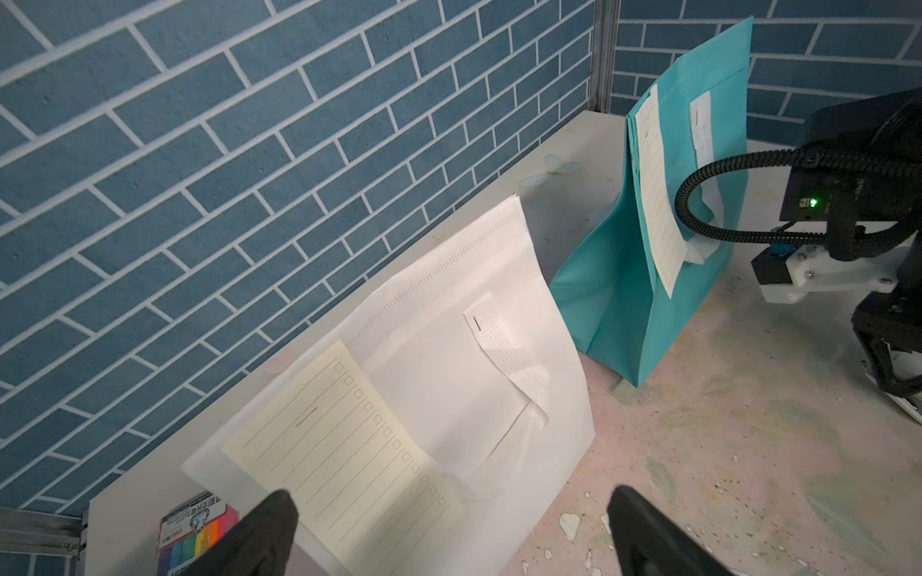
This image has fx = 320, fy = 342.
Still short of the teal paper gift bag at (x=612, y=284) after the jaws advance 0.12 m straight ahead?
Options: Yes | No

Yes

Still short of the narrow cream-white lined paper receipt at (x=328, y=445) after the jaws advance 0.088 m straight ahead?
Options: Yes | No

No

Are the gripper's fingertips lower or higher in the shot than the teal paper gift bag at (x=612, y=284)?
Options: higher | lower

lower

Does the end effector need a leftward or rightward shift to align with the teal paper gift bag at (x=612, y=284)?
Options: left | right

right

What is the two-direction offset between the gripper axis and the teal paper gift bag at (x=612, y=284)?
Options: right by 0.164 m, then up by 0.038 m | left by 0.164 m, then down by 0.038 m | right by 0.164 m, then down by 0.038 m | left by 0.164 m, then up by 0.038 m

right by 0.164 m, then down by 0.038 m

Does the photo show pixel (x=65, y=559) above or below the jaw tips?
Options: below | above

below

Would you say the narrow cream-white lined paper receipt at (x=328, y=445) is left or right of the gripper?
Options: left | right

left

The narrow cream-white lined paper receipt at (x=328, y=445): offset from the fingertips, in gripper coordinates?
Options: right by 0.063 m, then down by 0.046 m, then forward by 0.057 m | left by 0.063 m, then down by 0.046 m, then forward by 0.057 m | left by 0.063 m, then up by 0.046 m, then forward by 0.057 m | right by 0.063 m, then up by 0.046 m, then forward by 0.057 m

left by 0.063 m, then down by 0.046 m, then forward by 0.057 m

